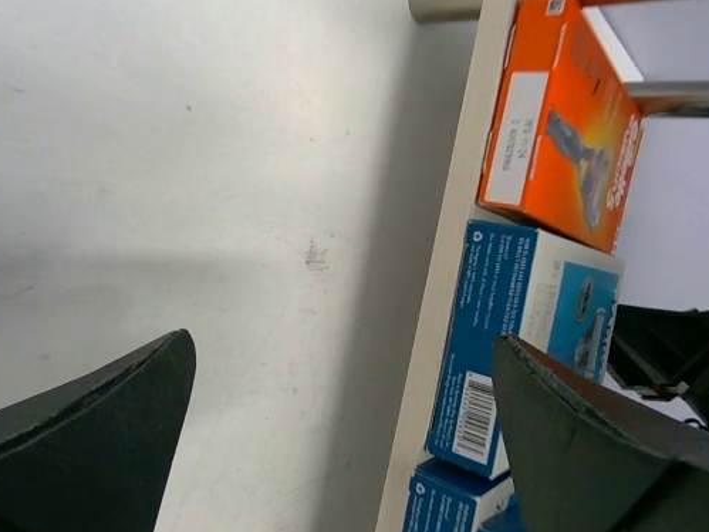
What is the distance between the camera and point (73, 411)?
9.0 centimetres

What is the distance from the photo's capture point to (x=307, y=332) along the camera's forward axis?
0.284 metres

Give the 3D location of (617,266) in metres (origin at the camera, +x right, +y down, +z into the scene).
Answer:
(0.177, 0.000, 0.372)

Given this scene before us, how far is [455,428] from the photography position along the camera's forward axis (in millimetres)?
254

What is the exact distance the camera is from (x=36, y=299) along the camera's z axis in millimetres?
177

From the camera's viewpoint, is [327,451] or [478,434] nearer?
[478,434]

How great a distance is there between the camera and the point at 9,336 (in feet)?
0.564

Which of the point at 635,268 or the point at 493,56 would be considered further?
the point at 635,268

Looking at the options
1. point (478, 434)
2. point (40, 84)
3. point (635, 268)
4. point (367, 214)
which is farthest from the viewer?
point (635, 268)

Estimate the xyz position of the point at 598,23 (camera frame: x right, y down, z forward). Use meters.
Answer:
(0.244, -0.242, 0.555)

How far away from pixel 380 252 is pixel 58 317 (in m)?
0.179

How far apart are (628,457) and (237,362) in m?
0.198

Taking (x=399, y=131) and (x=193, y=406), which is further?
(x=399, y=131)

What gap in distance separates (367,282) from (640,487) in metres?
0.250

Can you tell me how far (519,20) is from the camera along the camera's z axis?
257mm

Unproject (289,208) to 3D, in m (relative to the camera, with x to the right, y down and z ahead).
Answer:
(-0.030, -0.026, 0.258)

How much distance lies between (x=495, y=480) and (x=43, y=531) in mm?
216

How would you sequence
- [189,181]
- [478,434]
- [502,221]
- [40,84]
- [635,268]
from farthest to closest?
[635,268]
[502,221]
[478,434]
[189,181]
[40,84]

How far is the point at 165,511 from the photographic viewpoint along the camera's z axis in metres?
0.231

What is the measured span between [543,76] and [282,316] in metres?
0.161

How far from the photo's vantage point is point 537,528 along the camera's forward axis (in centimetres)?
10.9

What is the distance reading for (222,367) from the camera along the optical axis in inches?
9.54

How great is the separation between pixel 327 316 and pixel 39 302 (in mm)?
146
